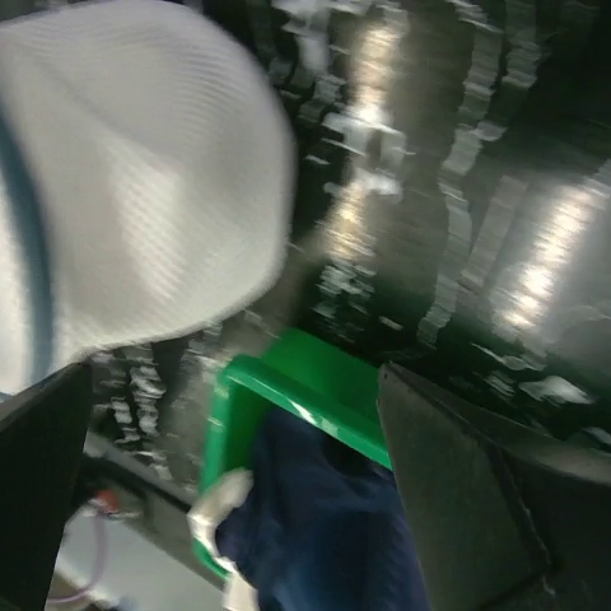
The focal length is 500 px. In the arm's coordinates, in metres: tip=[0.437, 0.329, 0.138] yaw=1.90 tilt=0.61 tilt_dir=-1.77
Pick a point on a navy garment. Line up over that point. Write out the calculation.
Navy garment: pixel (318, 537)
Going straight down, the gripper lands at: (368, 228)
Gap right in the image ≈ 0.013 m (measured parallel to the ground, though from here the point appears left of the landing spot)
Gap up in the image ≈ -0.167 m
Image right, in the arm's axes = (cos(yaw), sin(yaw)) = (cos(1.90), sin(1.90)) = (-0.323, 0.946)
Image up, in the arm's axes = (-sin(yaw), cos(yaw)) = (-0.946, -0.323)
Move = gap right · image right + gap up · image up = 0.013 · (-0.323, 0.946) + (-0.167) · (-0.946, -0.323) = (0.154, 0.066) m
New position = tip + move = (0.437, 0.329) + (0.154, 0.066) = (0.591, 0.395) m
Distance to move = √(0.154² + 0.066²) = 0.168 m
Lined up already (within 0.02 m)? 0.168 ≥ 0.02, so no
